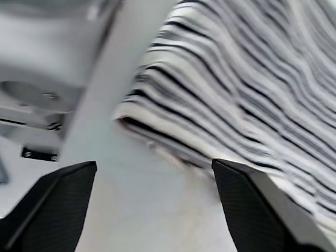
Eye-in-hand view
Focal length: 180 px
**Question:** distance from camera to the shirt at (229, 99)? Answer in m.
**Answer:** Roughly 0.132 m

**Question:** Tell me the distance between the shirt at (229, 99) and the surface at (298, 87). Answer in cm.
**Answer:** Roughly 7.3 cm

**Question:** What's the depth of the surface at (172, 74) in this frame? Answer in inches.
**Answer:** Roughly 4.4 in

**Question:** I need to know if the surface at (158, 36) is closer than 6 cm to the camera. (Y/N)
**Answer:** N

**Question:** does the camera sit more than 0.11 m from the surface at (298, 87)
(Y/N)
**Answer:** Y

